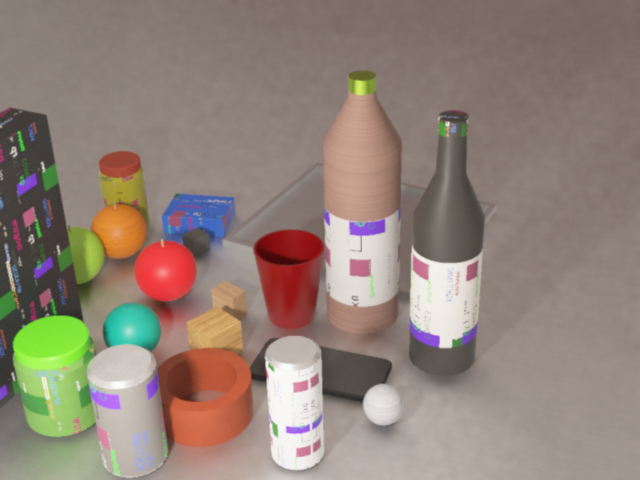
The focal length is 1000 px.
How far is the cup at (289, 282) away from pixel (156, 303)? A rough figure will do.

I'd say 0.2 metres.

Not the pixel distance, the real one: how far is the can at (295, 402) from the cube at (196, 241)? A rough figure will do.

Close to 0.4 metres.

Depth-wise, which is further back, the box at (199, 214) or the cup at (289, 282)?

The more distant is the box.

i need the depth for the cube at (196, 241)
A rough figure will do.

1.3 metres.

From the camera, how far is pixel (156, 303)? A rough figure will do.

Pixel (156, 303) sits about 1.3 metres away.

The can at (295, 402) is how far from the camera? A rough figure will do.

The camera is 1.0 metres from the can at (295, 402).

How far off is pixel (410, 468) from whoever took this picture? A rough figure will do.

Roughly 1.0 metres from the viewpoint.

